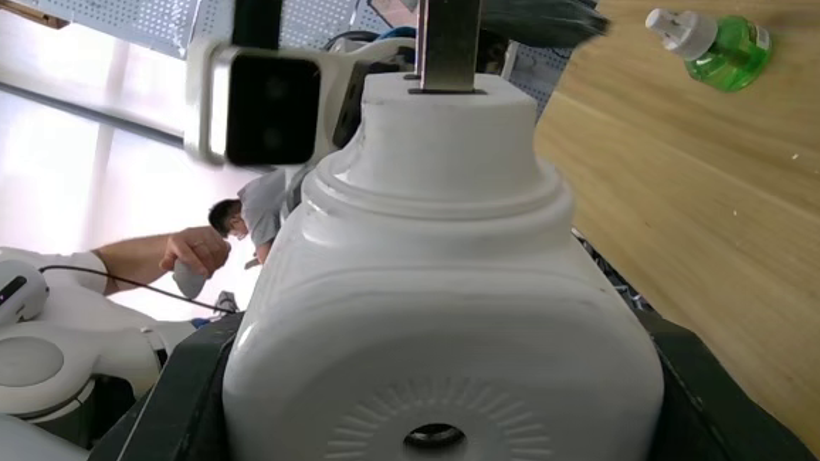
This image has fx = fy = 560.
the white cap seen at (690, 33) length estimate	4.7 centimeters
